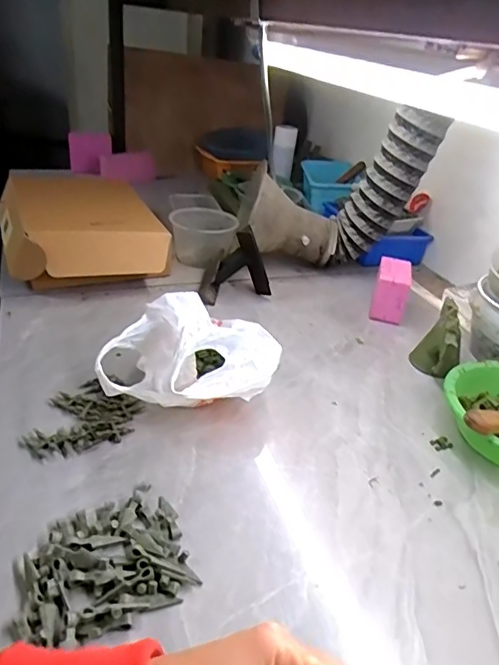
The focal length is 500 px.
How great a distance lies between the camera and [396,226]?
1117mm

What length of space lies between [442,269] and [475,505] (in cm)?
73.1

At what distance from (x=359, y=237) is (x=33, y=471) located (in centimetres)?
74.5

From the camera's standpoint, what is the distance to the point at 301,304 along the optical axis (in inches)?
38.73

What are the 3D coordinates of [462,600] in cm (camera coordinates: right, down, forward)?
(20.4, 25.7, 47.7)

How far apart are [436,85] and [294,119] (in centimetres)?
73.5

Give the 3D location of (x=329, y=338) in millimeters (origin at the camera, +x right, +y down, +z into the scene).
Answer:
(139, 11, 868)

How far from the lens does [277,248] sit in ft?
3.404

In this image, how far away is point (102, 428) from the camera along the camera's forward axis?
604 mm

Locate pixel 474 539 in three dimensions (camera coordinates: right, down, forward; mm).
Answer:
(243, 224, 539)

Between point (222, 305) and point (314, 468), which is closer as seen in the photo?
point (314, 468)

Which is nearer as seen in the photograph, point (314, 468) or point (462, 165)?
point (314, 468)

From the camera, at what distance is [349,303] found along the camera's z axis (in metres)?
0.991

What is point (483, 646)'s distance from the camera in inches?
17.42

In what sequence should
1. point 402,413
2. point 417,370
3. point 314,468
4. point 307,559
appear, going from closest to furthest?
1. point 307,559
2. point 314,468
3. point 402,413
4. point 417,370

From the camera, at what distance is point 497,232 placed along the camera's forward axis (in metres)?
1.105

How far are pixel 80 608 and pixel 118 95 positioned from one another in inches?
51.94

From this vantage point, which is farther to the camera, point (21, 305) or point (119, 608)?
point (21, 305)

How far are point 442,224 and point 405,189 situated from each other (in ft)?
0.859

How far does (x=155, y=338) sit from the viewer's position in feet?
2.233

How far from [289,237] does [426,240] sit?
14.10 inches

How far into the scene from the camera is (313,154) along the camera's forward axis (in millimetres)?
1486

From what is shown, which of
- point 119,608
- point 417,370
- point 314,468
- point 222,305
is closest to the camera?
point 119,608
